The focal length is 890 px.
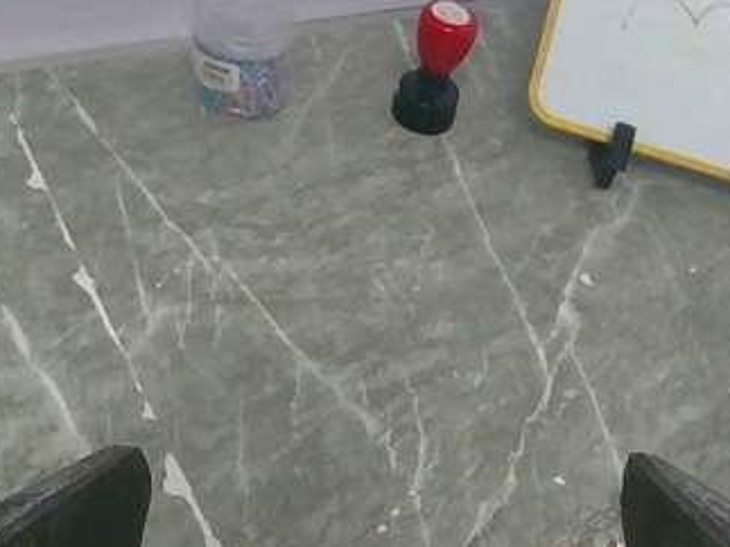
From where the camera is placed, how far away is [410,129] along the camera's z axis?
572 mm

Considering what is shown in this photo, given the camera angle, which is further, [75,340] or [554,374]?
[554,374]

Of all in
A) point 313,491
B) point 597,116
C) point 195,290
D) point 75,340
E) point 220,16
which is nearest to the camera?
point 313,491

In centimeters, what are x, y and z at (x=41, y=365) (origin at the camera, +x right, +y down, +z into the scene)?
(-14.6, 4.2, 40.8)

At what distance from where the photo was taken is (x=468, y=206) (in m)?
0.535

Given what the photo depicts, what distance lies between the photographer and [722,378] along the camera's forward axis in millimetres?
479

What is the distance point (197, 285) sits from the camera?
0.456 metres

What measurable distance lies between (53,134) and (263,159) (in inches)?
4.55

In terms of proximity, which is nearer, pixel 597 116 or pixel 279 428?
pixel 279 428

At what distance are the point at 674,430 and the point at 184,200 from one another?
0.951ft

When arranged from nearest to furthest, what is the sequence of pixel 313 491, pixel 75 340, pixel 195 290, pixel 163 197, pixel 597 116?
pixel 313 491 → pixel 75 340 → pixel 195 290 → pixel 163 197 → pixel 597 116

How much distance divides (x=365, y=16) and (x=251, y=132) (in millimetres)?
166

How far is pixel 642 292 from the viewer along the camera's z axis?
0.513m

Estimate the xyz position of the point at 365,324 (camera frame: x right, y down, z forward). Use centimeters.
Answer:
(0.1, 2.7, 45.8)

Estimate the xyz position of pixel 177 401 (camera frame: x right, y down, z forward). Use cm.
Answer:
(-8.6, 5.9, 40.8)

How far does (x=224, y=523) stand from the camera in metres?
0.371

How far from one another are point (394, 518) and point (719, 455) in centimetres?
18.1

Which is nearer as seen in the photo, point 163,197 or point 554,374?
point 554,374

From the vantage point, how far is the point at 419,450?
1.353 feet

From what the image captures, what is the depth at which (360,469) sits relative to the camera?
40.0cm

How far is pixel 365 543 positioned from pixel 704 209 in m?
0.341

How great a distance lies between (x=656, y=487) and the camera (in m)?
0.125

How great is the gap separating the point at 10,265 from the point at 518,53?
389mm
